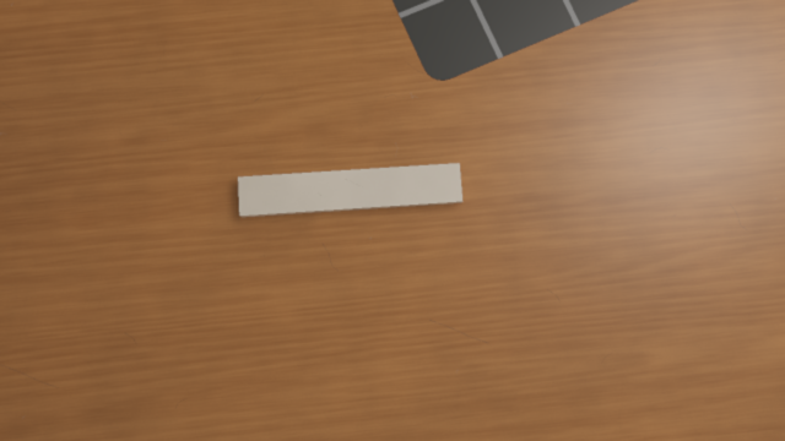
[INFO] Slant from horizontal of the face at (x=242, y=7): 0 deg
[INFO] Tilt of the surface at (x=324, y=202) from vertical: 90 deg
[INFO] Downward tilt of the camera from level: 82 deg
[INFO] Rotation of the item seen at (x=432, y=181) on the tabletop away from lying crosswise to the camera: 4 deg
